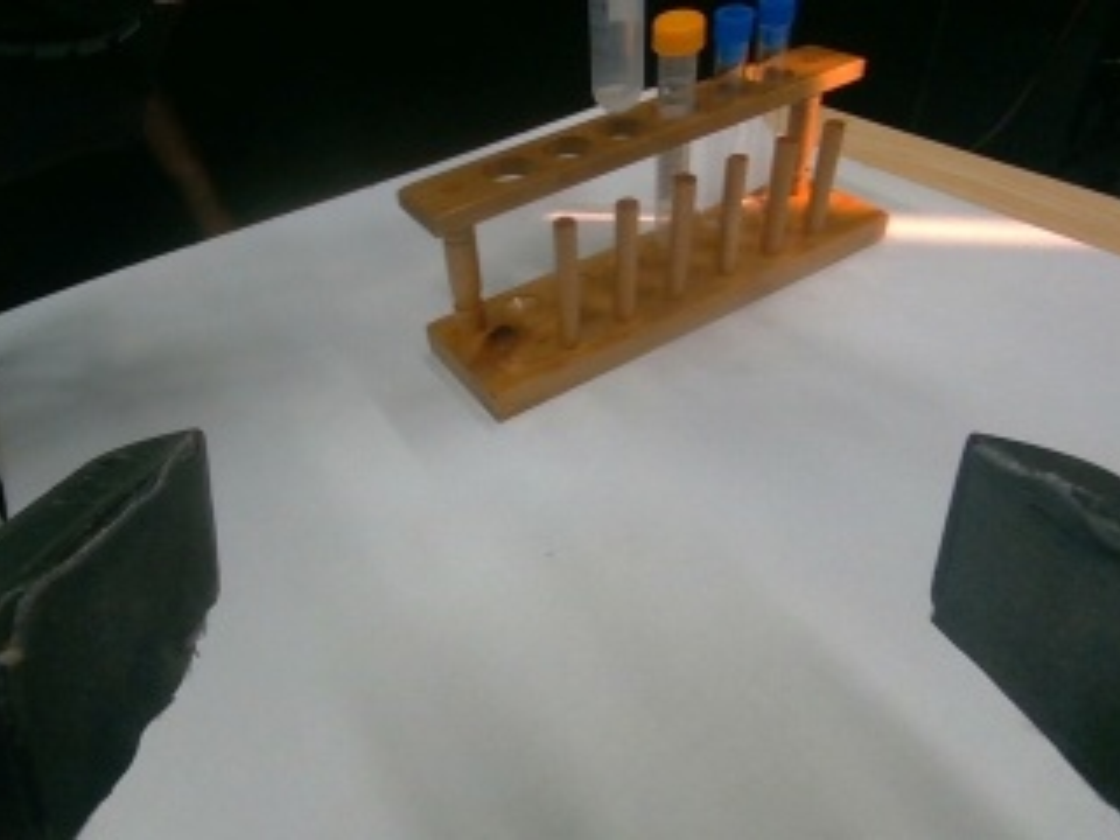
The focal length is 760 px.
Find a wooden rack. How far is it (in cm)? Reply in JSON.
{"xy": [526, 341], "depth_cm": 34.4}
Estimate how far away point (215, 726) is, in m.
0.236
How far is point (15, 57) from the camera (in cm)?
27.0
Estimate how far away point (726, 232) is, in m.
0.349
